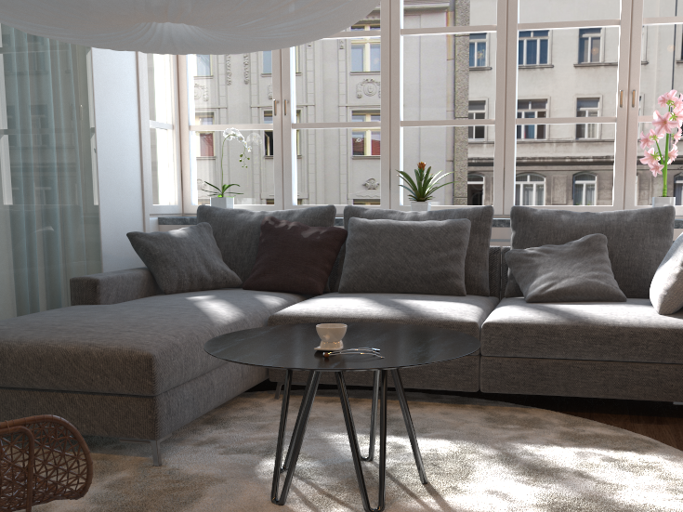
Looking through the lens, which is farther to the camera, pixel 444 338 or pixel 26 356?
pixel 26 356

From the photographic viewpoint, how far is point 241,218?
4.67 metres

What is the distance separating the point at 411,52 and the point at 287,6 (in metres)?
59.8

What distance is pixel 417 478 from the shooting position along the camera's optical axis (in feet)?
8.58

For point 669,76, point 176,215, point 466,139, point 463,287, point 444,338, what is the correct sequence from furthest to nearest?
point 466,139 > point 669,76 > point 176,215 > point 463,287 > point 444,338

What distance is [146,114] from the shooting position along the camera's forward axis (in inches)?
197

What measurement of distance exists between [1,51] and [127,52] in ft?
3.54

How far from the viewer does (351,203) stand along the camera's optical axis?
206 feet

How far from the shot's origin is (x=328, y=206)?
4582mm

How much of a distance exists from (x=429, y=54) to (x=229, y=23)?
59324 mm

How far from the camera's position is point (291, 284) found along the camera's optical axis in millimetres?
4267

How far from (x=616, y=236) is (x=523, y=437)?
1.44 meters

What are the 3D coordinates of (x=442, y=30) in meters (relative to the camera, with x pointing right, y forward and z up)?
(0.60, 4.91, 1.32)

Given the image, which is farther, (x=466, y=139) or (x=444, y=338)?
(x=466, y=139)

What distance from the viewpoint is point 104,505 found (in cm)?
242

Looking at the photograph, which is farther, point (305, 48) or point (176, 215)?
point (305, 48)

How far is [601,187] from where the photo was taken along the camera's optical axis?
56.0 m

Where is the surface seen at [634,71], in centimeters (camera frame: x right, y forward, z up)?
(164, 461, 103)

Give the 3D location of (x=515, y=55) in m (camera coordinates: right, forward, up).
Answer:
(1.00, 4.79, 1.15)

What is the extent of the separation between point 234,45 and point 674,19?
276 cm

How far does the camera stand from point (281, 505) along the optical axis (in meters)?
2.38

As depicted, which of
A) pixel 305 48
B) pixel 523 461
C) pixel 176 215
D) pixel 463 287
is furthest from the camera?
pixel 305 48

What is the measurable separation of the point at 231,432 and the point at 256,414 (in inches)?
10.5
